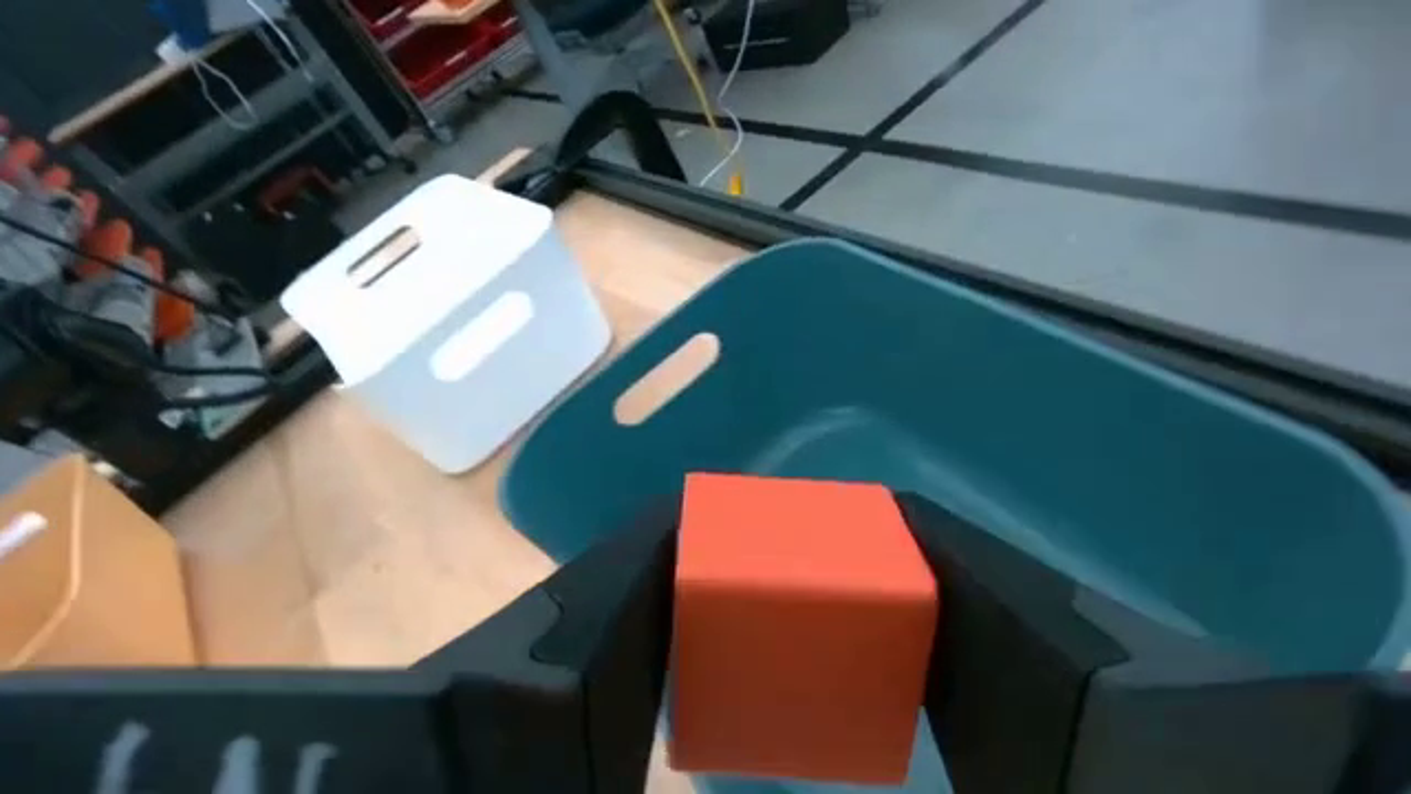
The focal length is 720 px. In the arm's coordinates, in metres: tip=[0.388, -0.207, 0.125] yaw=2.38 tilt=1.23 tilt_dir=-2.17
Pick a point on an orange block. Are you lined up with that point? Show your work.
Orange block: at (805, 585)
Where the gripper would land, going straight down: (775, 524)
Offset right in the picture ≈ 0.008 m
Offset up in the picture ≈ -0.024 m
Picture right, in the arm's axes = (cos(yaw), sin(yaw)) = (cos(2.38), sin(2.38)) = (-0.724, 0.690)
Picture up, in the arm's axes = (-sin(yaw), cos(yaw)) = (-0.690, -0.724)
Move = offset right × picture right + offset up × picture up = 0.008 × (-0.724, 0.690) + (-0.024) × (-0.690, -0.724) = (0.011, 0.023) m
Target = tip + move = (0.388, -0.207) + (0.011, 0.023) = (0.399, -0.184) m
Length of the move = √(0.011² + 0.023²) = 0.025 m
Lined up (within 0.02 m)? 0.025 ≥ 0.02, so no
